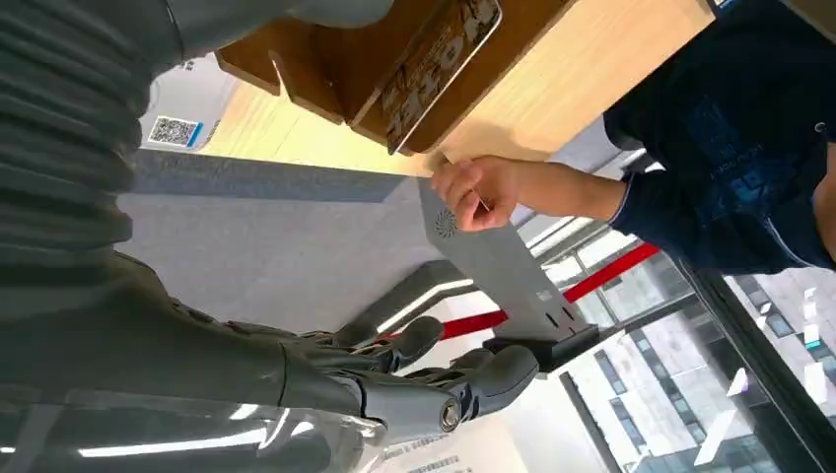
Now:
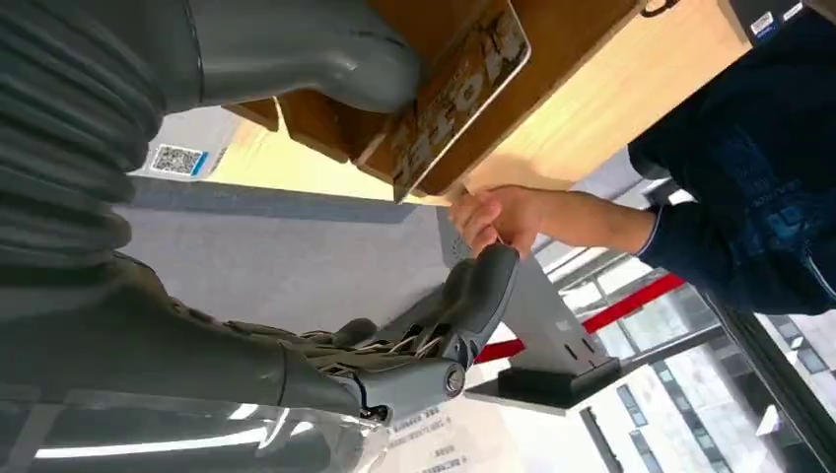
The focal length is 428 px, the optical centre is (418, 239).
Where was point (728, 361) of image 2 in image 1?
[702, 328]
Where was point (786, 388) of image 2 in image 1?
[754, 351]
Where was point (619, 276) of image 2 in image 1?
[598, 250]
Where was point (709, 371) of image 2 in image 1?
[684, 339]
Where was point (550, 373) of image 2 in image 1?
[532, 341]
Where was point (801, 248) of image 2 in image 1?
[761, 211]
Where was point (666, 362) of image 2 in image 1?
[644, 330]
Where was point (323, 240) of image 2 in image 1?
[307, 221]
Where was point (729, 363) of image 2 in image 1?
[703, 330]
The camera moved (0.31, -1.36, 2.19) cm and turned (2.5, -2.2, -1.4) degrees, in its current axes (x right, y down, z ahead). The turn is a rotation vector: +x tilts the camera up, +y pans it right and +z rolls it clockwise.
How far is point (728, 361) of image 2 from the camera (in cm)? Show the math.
Match in image 1: (702, 328)
Lens distortion: small
Without the rotation = (702, 328) rotated by (-2.5, 2.2, 1.4) degrees = (727, 358)
Shift in y = 358 - 361 = -3 px, too small to triangulate
Depth ≈ 306.4 cm
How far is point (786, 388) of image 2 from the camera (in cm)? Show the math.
Match in image 1: (754, 351)
Lens distortion: small
Without the rotation = (754, 351) rotated by (-2.5, 2.2, 1.4) degrees = (783, 384)
Shift in y = 384 - 388 = -4 px, too small to triangulate
Depth ≈ 248.9 cm
